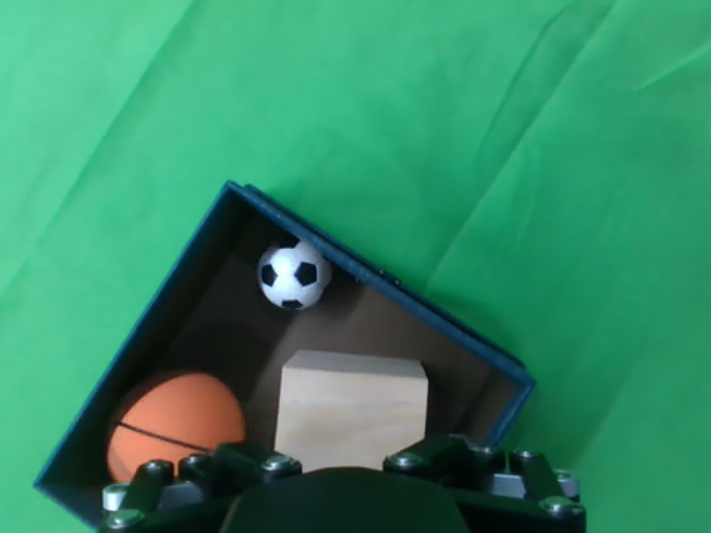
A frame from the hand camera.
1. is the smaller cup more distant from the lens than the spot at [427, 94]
I can't spot any smaller cup.
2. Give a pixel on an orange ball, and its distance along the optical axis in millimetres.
[177, 427], 280 millimeters
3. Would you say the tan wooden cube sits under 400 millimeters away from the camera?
yes
